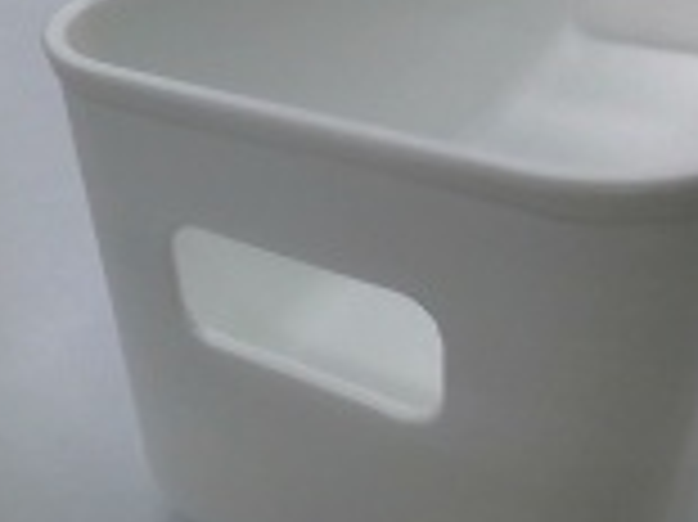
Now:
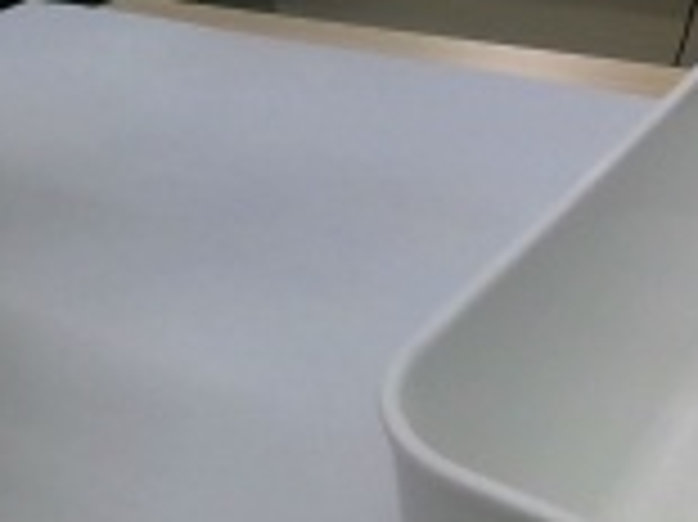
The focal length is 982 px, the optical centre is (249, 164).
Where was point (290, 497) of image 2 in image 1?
[64, 254]
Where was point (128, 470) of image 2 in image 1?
out of view
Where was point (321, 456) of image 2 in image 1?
hidden
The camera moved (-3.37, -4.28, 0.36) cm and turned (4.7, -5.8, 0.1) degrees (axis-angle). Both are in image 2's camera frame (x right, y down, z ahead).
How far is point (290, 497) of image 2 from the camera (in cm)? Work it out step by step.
Same point in image 1: (64, 254)
Lens distortion: small
Without the rotation = (64, 254) rotated by (-4.7, 5.8, -0.1) degrees = (164, 335)
Parallax in y = 335 − 497 = -162 px
Pixels from centre = 335 − 164 = 171 px
Depth = (focal length × move down − pixels from centre × move ahead) ÷ parallax = (982 × (-4.28) − 171 × 0.36) ÷ (-162) = (-4202.96 − 61.56) ÷ (-162) = -4264.52 ÷ (-162) = 26.3 cm
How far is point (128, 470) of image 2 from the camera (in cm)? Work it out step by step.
Same point in image 1: out of view, so can't triangulate
Depth by eye ≈ 27.4 cm
